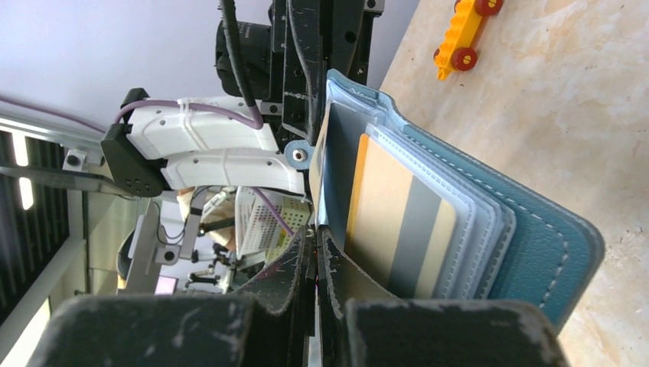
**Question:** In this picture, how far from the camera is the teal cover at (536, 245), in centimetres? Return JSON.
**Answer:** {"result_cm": 6.6}

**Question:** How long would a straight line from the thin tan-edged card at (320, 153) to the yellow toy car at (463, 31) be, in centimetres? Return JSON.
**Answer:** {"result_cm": 32.6}

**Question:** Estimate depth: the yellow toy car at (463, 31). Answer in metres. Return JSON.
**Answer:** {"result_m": 0.392}

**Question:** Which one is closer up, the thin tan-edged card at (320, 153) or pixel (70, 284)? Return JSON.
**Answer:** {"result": "thin tan-edged card at (320, 153)"}

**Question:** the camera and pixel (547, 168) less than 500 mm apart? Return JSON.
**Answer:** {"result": true}

